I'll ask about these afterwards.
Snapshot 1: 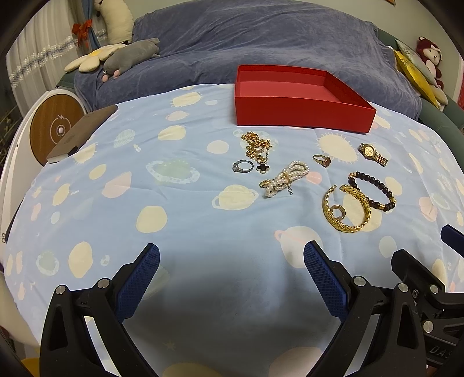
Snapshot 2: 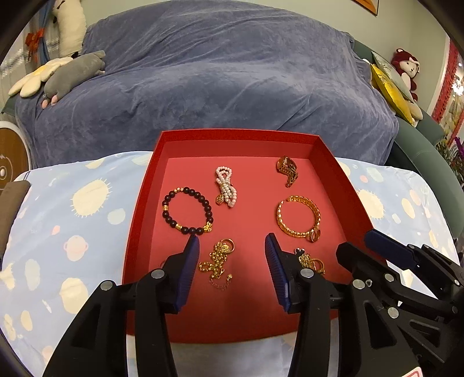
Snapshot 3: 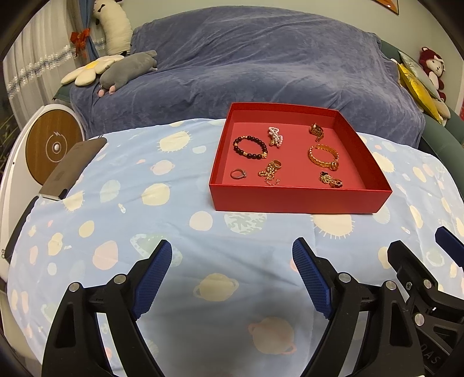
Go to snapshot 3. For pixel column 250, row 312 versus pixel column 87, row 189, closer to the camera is pixel column 250, row 312.
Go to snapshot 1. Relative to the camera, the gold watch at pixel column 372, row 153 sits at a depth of 204 millimeters.
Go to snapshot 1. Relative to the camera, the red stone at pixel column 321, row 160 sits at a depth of 201 millimeters.
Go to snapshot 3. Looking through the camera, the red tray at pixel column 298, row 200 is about 198 millimeters away.
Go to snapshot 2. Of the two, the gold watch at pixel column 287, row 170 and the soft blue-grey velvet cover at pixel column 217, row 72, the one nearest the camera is the gold watch.
